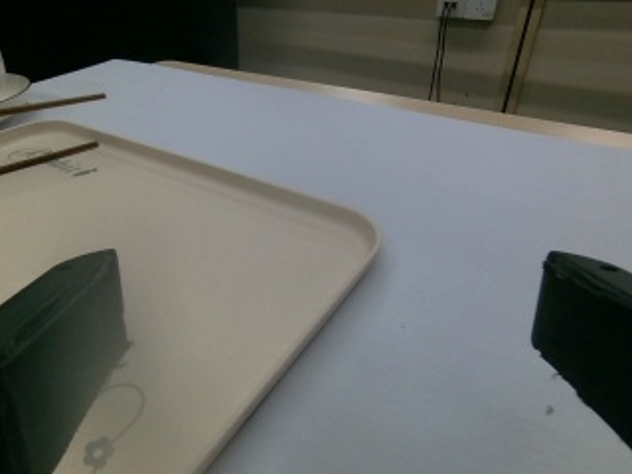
**Question:** Depth estimate for the spot at [611, 346], please.
**Answer:** 80 mm

**Question:** Depth estimate for the spot at [259, 56], please.
**Answer:** 1781 mm

**Question:** Depth estimate for the spot at [218, 283], please.
**Answer:** 231 mm

